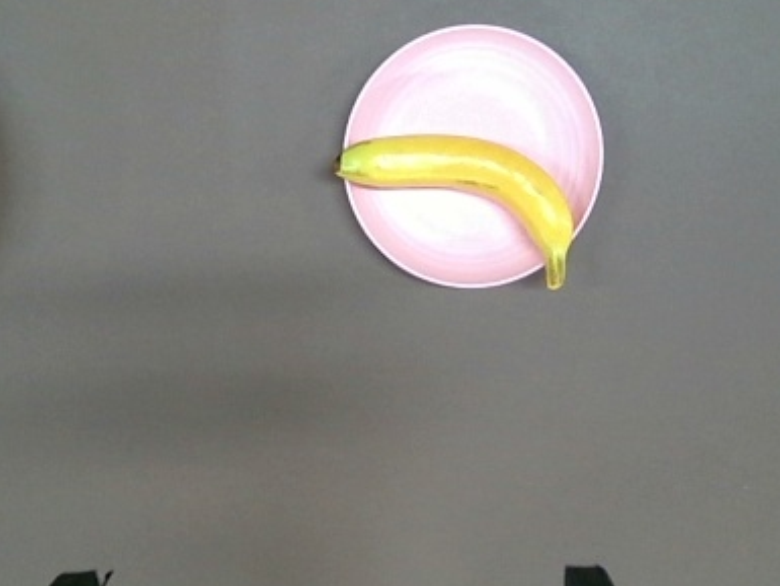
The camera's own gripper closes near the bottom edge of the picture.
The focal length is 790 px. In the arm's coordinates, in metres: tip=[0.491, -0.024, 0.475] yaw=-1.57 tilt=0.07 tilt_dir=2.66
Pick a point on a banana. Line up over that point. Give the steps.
Banana: at (464, 163)
Going straight down, the gripper lands at: (384, 267)
Error right in the picture ≈ 0.061 m
Error up in the picture ≈ 0.084 m
Picture right, in the arm's axes = (cos(yaw), sin(yaw)) = (cos(-1.57), sin(-1.57)) = (0.001, -1.000)
Picture up, in the arm's axes = (-sin(yaw), cos(yaw)) = (1.000, 0.001)
Move = error right × picture right + error up × picture up = 0.061 × (0.001, -1.000) + 0.084 × (1.000, 0.001) = (0.084, -0.061) m
Goal = tip + move = (0.491, -0.024) + (0.084, -0.061) = (0.575, -0.085) m
Length of the move = √(0.084² + (-0.061)²) = 0.104 m
Lined up already (within 0.02 m)? 0.104 ≥ 0.02, so no
